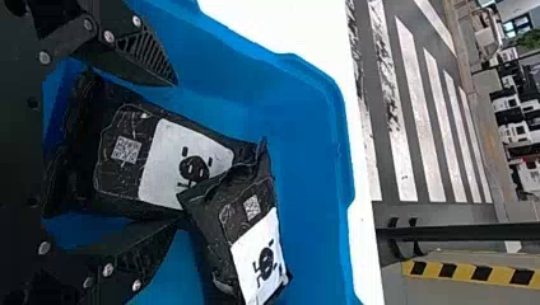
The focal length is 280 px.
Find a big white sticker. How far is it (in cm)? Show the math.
Location: (187, 159)
Opposite edges: (175, 207), (198, 132)
Size in pixels = sqrt((198 - 175)**2 + (207 - 132)**2) = 78 px
Real size ~ 5.6 cm
Depth = focal length * real size / size in pixels = 280 * 5.6 / 78 = 20.1 cm
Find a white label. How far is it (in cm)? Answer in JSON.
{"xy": [255, 250], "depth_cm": 19.7}
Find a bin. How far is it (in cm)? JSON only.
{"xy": [252, 92], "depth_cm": 25.9}
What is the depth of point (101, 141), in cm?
15.7
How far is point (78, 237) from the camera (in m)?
0.162
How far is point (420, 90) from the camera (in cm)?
340.2
